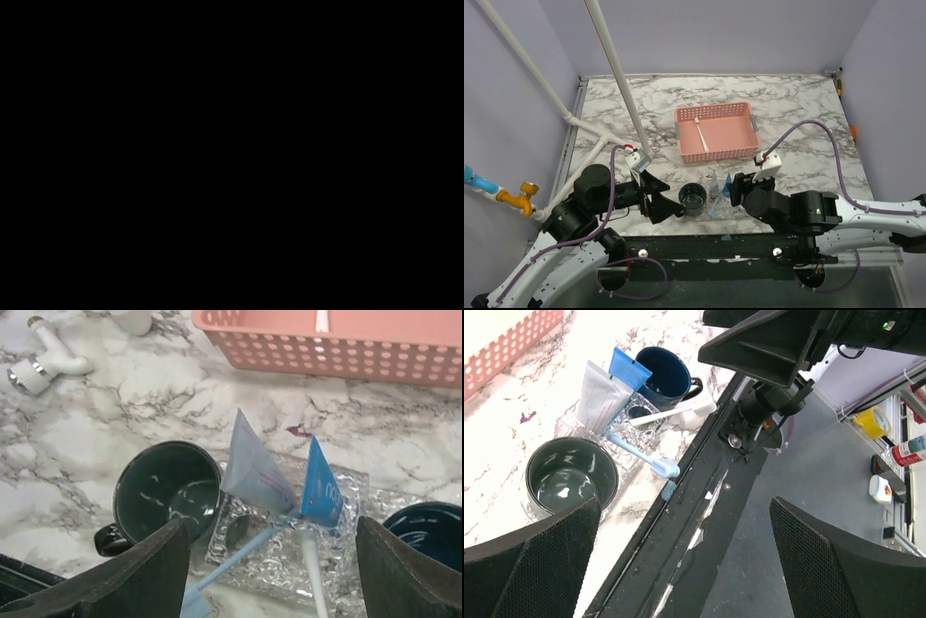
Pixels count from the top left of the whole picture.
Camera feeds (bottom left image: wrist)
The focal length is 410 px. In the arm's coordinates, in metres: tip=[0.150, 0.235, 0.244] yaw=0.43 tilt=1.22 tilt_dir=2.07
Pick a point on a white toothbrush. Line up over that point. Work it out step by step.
White toothbrush: at (318, 602)
Where the gripper would land: (320, 570)
Offset right in the image: about 0.000 m
Offset up in the image: about -0.022 m
Image right, in the arm's axes = (cos(yaw), sin(yaw)) = (cos(0.43), sin(0.43)) = (0.909, 0.417)
Image up, in the arm's axes = (-sin(yaw), cos(yaw)) = (-0.417, 0.909)
Move = offset right * image right + offset up * image up = 0.000 * (0.909, 0.417) + (-0.022) * (-0.417, 0.909) = (0.009, -0.020) m
Goal = tip + move = (0.150, 0.235) + (0.009, -0.020) = (0.159, 0.215) m
Distance to move = sqrt(0.009^2 + (-0.020)^2) = 0.022 m
Lined up to begin with (within 0.02 m)? 0.022 >= 0.02, so no
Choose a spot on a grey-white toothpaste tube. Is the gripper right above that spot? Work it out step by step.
Grey-white toothpaste tube: at (254, 473)
Where the gripper would land: (320, 570)
Offset right in the image: about -0.035 m
Offset up in the image: about 0.056 m
Image right, in the arm's axes = (cos(yaw), sin(yaw)) = (cos(0.43), sin(0.43)) = (0.909, 0.417)
Image up, in the arm's axes = (-sin(yaw), cos(yaw)) = (-0.417, 0.909)
Move = offset right * image right + offset up * image up = -0.035 * (0.909, 0.417) + 0.056 * (-0.417, 0.909) = (-0.055, 0.036) m
Goal = tip + move = (0.150, 0.235) + (-0.055, 0.036) = (0.095, 0.271) m
Distance to move = sqrt((-0.055)^2 + 0.036^2) = 0.066 m
Lined up (within 0.02 m)? 0.066 >= 0.02, so no
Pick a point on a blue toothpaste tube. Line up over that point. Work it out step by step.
Blue toothpaste tube: at (320, 487)
Where the gripper would land: (320, 570)
Offset right in the image: about 0.007 m
Offset up in the image: about 0.044 m
Image right, in the arm's axes = (cos(yaw), sin(yaw)) = (cos(0.43), sin(0.43)) = (0.909, 0.417)
Image up, in the arm's axes = (-sin(yaw), cos(yaw)) = (-0.417, 0.909)
Move = offset right * image right + offset up * image up = 0.007 * (0.909, 0.417) + 0.044 * (-0.417, 0.909) = (-0.012, 0.043) m
Goal = tip + move = (0.150, 0.235) + (-0.012, 0.043) = (0.138, 0.278) m
Distance to move = sqrt((-0.012)^2 + 0.043^2) = 0.045 m
Lined up to begin with (within 0.02 m)? 0.045 >= 0.02, so no
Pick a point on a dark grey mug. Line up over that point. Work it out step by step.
Dark grey mug: at (167, 494)
Where the gripper would land: (320, 570)
Offset right in the image: about -0.150 m
Offset up in the image: about 0.081 m
Image right, in the arm's axes = (cos(yaw), sin(yaw)) = (cos(0.43), sin(0.43)) = (0.909, 0.417)
Image up, in the arm's axes = (-sin(yaw), cos(yaw)) = (-0.417, 0.909)
Move = offset right * image right + offset up * image up = -0.150 * (0.909, 0.417) + 0.081 * (-0.417, 0.909) = (-0.170, 0.011) m
Goal = tip + move = (0.150, 0.235) + (-0.170, 0.011) = (-0.020, 0.246) m
Distance to move = sqrt((-0.170)^2 + 0.011^2) = 0.170 m
Lined up to begin with (within 0.02 m)? 0.170 >= 0.02, so no
